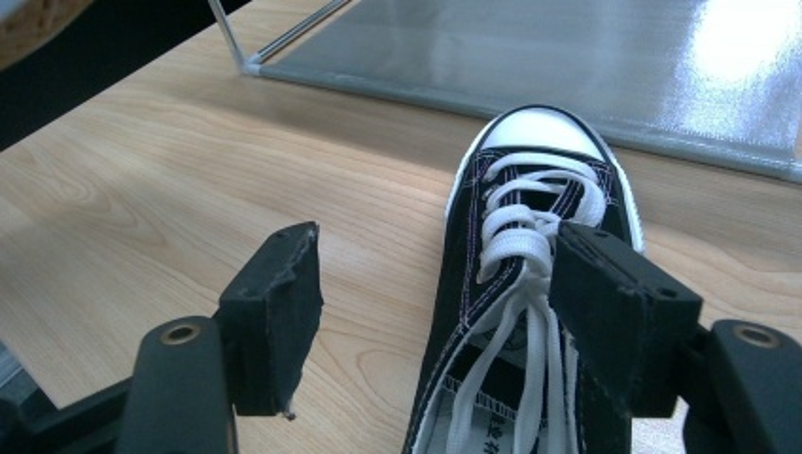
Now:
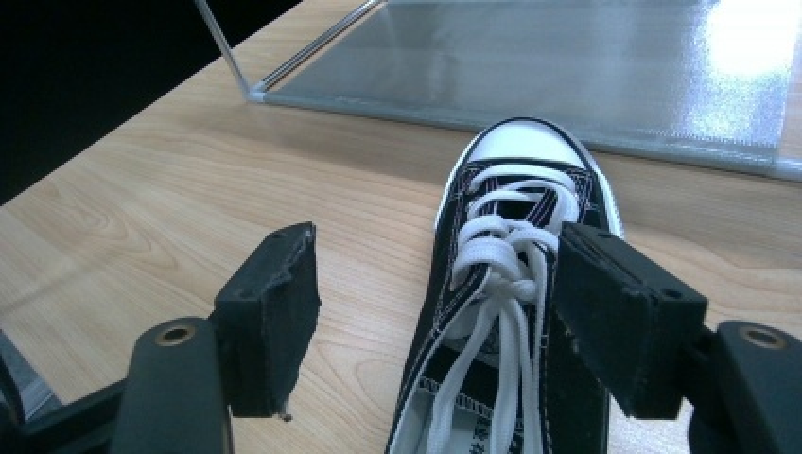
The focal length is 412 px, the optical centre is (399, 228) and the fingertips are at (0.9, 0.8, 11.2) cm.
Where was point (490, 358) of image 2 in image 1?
[508, 354]
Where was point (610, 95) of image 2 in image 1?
[619, 87]
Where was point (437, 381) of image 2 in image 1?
[459, 379]
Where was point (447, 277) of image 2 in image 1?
[469, 268]
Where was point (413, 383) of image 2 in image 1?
[437, 381]
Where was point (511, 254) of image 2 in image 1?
[546, 247]
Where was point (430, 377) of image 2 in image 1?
[453, 375]
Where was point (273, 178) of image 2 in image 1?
[269, 155]
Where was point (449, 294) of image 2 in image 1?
[476, 287]
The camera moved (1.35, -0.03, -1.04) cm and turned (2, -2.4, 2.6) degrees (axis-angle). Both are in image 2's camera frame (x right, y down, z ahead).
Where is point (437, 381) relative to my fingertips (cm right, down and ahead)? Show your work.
In image 1: (459, 379)
Lens distortion: small
Without the rotation = (459, 379) rotated by (-2, 2.4, -2.6) degrees = (485, 393)
Parallax in x = 485 - 437 = 48 px
Pixels from centre = 485 - 399 = 86 px
Depth = (focal length * move right - pixels from centre * move ahead) / parallax = (412 * 1.35 - 86 * (-1.04)) / 48 = (556.2 - (-89.44)) / 48 = 645.64 / 48 = 13.5 cm
Right of the camera = (x - centre x) * depth / focal length = (437 - 399) * 13.5 / 412 = 1.2 cm
Down from the camera = (y - centre y) * depth / focal length = (381 - 228) * 13.5 / 412 = 5.0 cm
From the fingertips = (right, down, depth) - fingertips = (1.2, 5.0, 13.5) - (0.9, 0.8, 11.2) = (0.3, 4.2, 2.3) cm
Between the fingers? no
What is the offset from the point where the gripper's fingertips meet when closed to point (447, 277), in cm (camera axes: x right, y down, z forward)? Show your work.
In image 1: (469, 268)
Lens distortion: small
Without the rotation = (469, 268) rotated by (-2, 2.4, -2.6) degrees = (489, 279)
Parallax in x = 489 - 447 = 42 px
Pixels from centre = 489 - 399 = 90 px
Depth = (focal length * move right - pixels from centre * move ahead) / parallax = (412 * 1.35 - 90 * (-1.04)) / 42 = (556.2 - (-93.6)) / 42 = 649.8 / 42 = 15.5 cm
Right of the camera = (x - centre x) * depth / focal length = (447 - 399) * 15.5 / 412 = 1.8 cm
Down from the camera = (y - centre y) * depth / focal length = (277 - 228) * 15.5 / 412 = 1.8 cm
From the fingertips = (right, down, depth) - fingertips = (1.8, 1.8, 15.5) - (0.9, 0.8, 11.2) = (0.9, 1.0, 4.3) cm
Between the fingers? no
